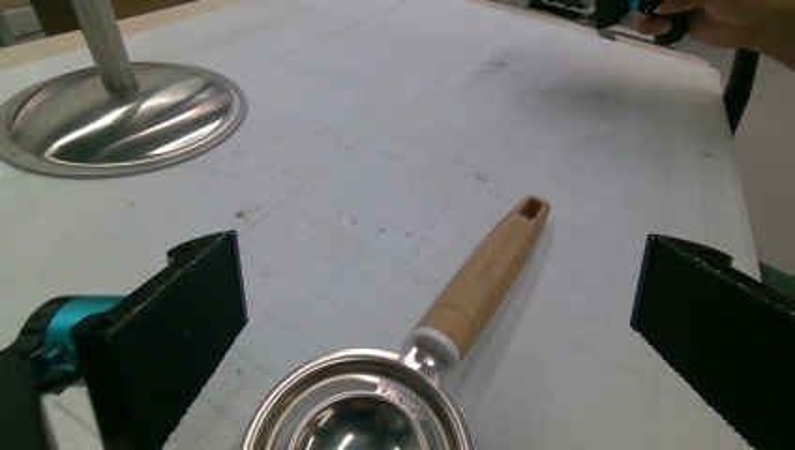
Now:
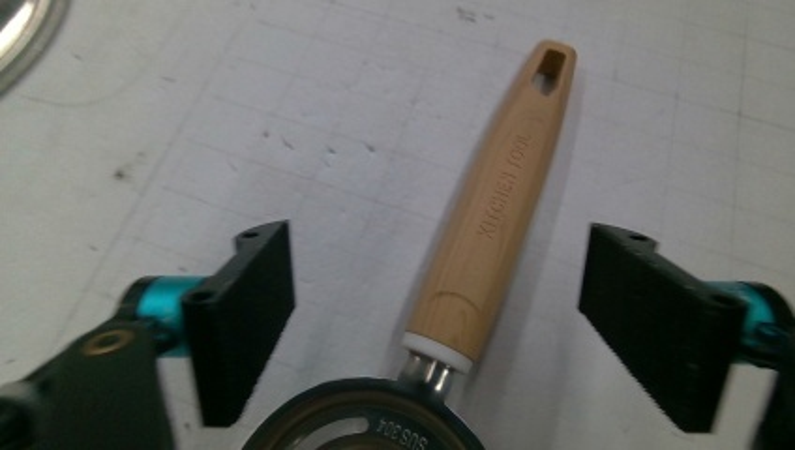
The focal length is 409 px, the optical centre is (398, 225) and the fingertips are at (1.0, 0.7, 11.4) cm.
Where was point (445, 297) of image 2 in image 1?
[447, 307]
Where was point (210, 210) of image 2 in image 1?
[293, 246]
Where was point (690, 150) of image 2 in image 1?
[628, 277]
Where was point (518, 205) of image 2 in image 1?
[502, 270]
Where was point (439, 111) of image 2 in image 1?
[457, 223]
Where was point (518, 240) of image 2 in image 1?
[500, 293]
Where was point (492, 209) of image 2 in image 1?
[485, 267]
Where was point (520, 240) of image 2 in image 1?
[502, 294]
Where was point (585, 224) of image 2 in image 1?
[552, 306]
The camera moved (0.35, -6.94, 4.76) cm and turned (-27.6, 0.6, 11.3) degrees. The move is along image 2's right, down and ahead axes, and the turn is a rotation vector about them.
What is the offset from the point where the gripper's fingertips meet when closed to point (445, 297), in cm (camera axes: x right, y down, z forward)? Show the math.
Same point in image 1: (447, 307)
Lens distortion: small
With the camera's turn undone = (447, 307) rotated by (27.6, -0.6, -11.3) degrees = (439, 96)
Disparity in y = 96 - 297 = -201 px
Pixels from centre = 96 - 225 = -129 px
Depth = (focal length * move down - pixels from centre * move ahead) / disparity = (409 * (-6.94) - (-129) * 4.76) / (-201) = (-2838.46 - (-614.04)) / (-201) = -2224.42 / (-201) = 11.1 cm
Right of the camera = (x - centre x) * depth / focal length = (445 - 398) * 11.1 / 409 = 1.3 cm
Down from the camera = (y - centre y) * depth / focal length = (297 - 225) * 11.1 / 409 = 2.0 cm
Offset = (right, down, depth) - fingertips = (1.3, 2.0, 11.1) - (1.0, 0.7, 11.4) = (0.3, 1.3, -0.3) cm
Is that point where the fingertips would close? maybe
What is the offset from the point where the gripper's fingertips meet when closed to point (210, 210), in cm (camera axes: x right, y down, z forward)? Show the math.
Same point in image 1: (293, 246)
Lens distortion: small
With the camera's turn undone = (293, 246) rotated by (27.6, -0.6, -11.3) degrees = (265, 62)
Disparity in y = 62 - 210 = -148 px
Pixels from centre = 62 - 225 = -163 px
Depth = (focal length * move down - pixels from centre * move ahead) / disparity = (409 * (-6.94) - (-163) * 4.76) / (-148) = (-2838.46 - (-775.88)) / (-148) = -2062.58 / (-148) = 13.9 cm
Right of the camera = (x - centre x) * depth / focal length = (210 - 398) * 13.9 / 409 = -6.4 cm
Down from the camera = (y - centre y) * depth / focal length = (210 - 225) * 13.9 / 409 = -0.5 cm
Offset = (right, down, depth) - fingertips = (-6.4, -0.5, 13.9) - (1.0, 0.7, 11.4) = (-7.4, -1.2, 2.5) cm
Is that point where the fingertips would close? no
